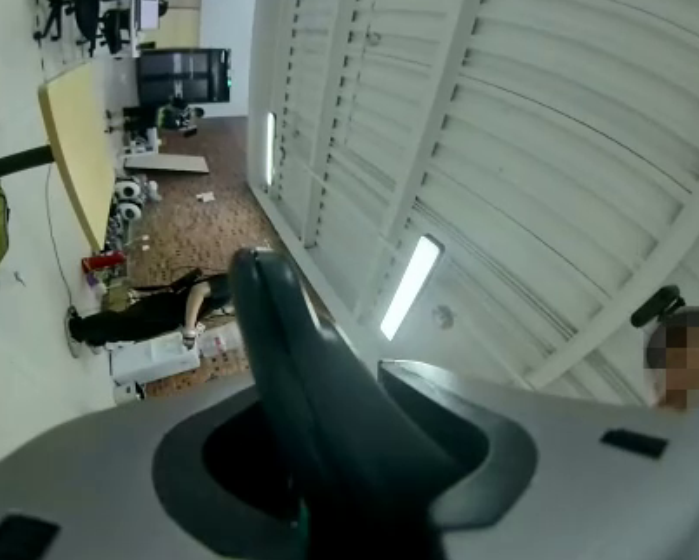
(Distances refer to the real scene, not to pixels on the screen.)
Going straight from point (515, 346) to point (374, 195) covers 194 centimetres.
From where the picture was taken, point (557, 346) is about 161 centimetres away.
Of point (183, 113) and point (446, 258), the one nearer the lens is point (446, 258).
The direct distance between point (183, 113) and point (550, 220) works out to 486 centimetres.
